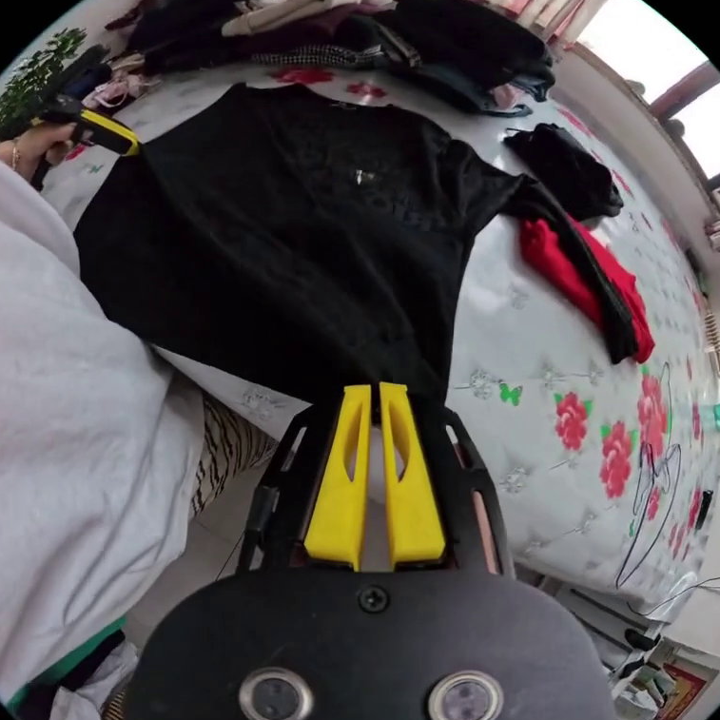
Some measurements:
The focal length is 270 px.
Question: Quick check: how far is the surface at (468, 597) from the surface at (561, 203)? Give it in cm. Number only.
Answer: 64.1

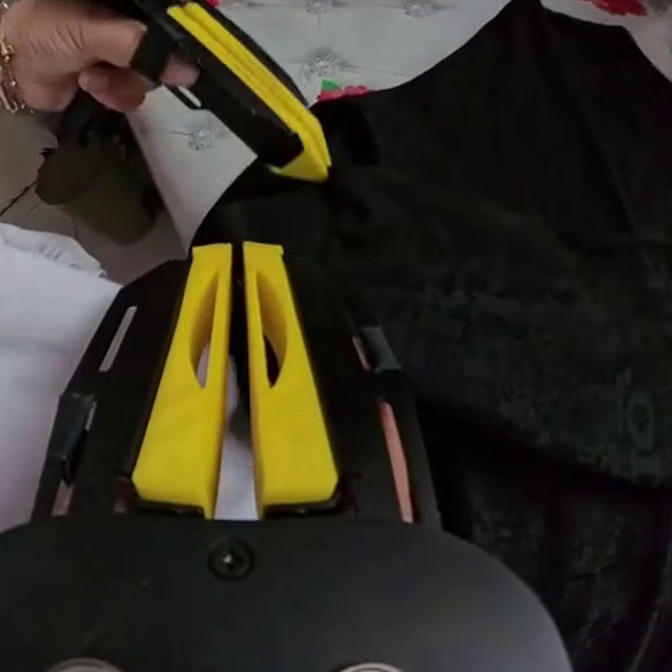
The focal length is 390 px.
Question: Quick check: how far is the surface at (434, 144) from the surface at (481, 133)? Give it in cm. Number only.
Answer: 4.1

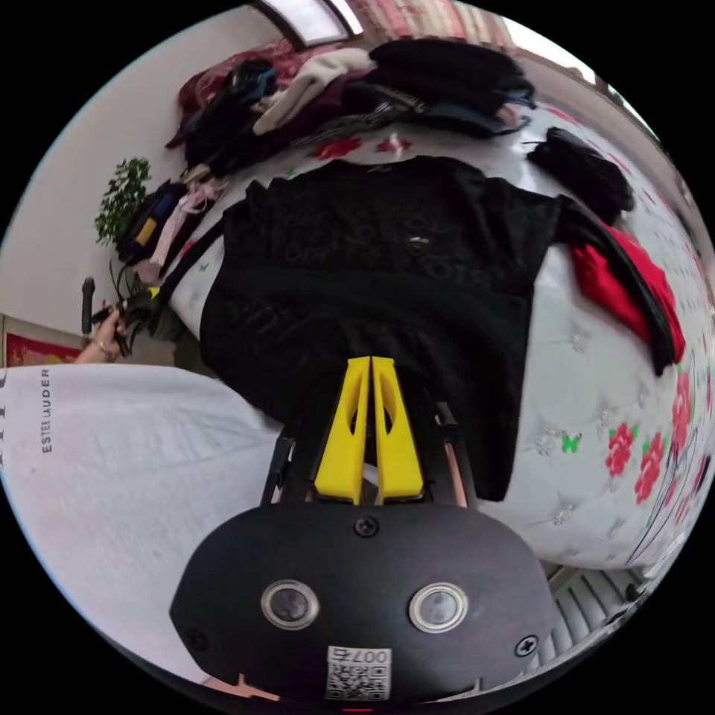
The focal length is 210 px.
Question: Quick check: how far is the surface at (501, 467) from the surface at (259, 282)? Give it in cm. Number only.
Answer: 42.2

